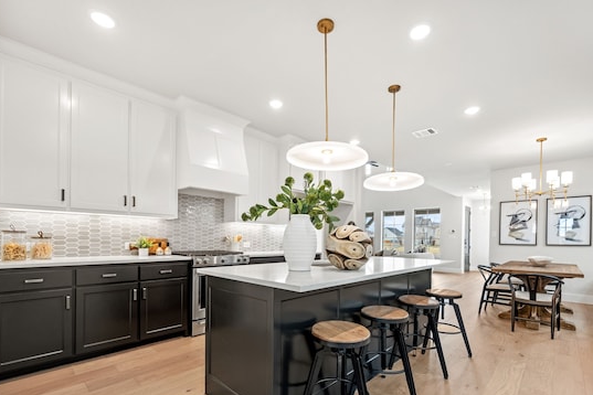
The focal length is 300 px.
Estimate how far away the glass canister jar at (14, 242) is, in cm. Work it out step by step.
Opposite edges: (13, 227), (13, 261)
True size ≈ 29.7 cm
Size in the image = 261 − 227 = 34 px
Depth = focal length × true size ÷ size in the image = 300 × 29.7 ÷ 34 = 262.1 cm
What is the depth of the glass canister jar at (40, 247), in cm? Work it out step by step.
Opposite edges: (40, 230), (40, 260)
True size ≈ 27.3 cm
Size in the image = 260 − 230 = 30 px
Depth = focal length × true size ÷ size in the image = 300 × 27.3 ÷ 30 = 273.0 cm
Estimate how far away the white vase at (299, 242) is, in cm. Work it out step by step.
Opposite edges: (302, 213), (298, 272)
True size ≈ 38.3 cm
Size in the image = √((302 − 298)² + (272 − 213)²) = 59 px
Depth = focal length × true size ÷ size in the image = 300 × 38.3 ÷ 59 = 194.7 cm
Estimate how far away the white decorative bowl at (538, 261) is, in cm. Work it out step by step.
Opposite edges: (528, 261), (552, 261)
True size ≈ 35.7 cm
Size in the image = 552 − 528 = 24 px
Depth = focal length × true size ÷ size in the image = 300 × 35.7 ÷ 24 = 446.2 cm
